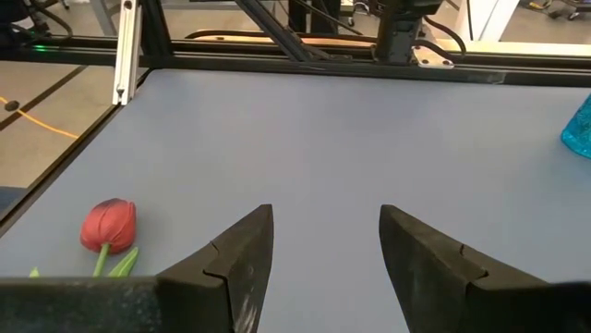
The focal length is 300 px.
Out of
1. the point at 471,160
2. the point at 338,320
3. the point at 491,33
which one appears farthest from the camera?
the point at 491,33

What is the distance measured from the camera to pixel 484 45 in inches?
20.65

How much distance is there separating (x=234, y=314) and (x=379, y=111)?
36.4 cm

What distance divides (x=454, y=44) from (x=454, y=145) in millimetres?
247

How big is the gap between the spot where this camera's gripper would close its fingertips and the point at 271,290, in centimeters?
12.9

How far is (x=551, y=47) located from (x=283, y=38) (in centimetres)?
49.0

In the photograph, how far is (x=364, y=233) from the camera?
25.1cm

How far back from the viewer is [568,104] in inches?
16.08

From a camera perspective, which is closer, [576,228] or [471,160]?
[576,228]

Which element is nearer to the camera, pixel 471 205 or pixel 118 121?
pixel 471 205

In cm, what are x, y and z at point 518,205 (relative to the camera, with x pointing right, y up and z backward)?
(20.4, -3.5, -27.5)

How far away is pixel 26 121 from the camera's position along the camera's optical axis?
5.274 ft

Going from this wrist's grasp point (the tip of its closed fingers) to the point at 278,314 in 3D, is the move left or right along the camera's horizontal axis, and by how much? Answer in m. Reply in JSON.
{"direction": "left", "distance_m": 0.025}

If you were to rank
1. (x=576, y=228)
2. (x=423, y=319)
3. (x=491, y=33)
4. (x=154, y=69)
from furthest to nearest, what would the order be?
1. (x=491, y=33)
2. (x=154, y=69)
3. (x=576, y=228)
4. (x=423, y=319)

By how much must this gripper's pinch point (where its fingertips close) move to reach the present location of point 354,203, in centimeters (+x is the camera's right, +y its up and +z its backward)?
(3.9, -1.5, -16.5)

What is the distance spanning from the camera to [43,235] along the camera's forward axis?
0.796ft

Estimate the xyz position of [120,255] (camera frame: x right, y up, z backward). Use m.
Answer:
(-0.140, -0.069, -0.231)

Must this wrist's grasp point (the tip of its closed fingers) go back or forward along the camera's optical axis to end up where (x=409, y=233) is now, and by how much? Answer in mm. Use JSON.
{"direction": "back", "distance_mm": 29}

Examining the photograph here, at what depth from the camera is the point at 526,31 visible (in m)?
3.119

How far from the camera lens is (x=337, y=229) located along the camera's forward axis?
253 millimetres

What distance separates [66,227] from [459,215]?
1.115 ft

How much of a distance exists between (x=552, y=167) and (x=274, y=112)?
1.042 ft

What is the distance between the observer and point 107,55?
46.0 centimetres

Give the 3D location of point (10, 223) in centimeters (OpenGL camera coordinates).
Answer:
(-24.4, -4.7, -24.9)

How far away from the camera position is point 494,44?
0.534m

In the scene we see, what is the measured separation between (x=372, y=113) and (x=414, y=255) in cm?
33.0

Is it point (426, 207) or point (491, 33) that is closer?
point (426, 207)
